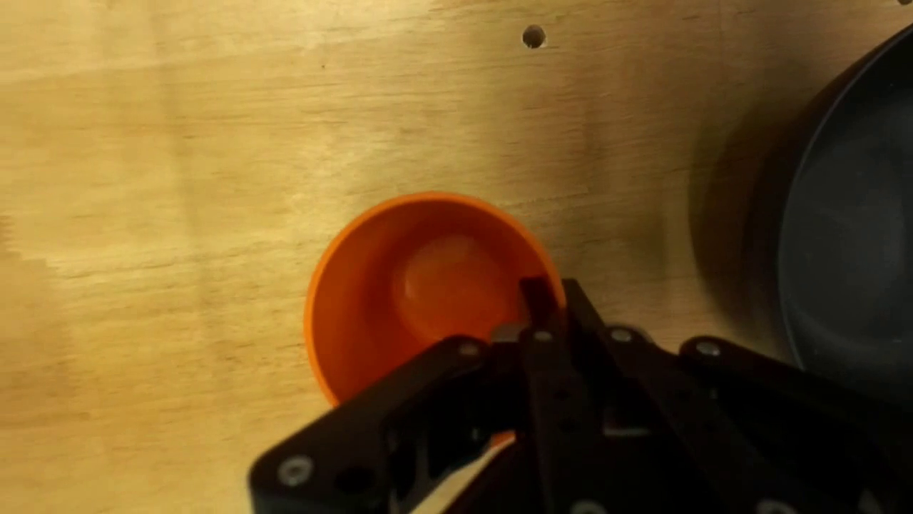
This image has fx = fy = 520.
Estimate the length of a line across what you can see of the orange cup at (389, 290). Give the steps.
Actual span ≈ 7.6 cm
Endpoints: (304, 327), (528, 232)
Apparent span = sqrt((528 - 304)^2 + (327 - 232)^2) = 243 px
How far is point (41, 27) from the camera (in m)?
0.226
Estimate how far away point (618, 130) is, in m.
0.229
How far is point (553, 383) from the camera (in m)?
0.101
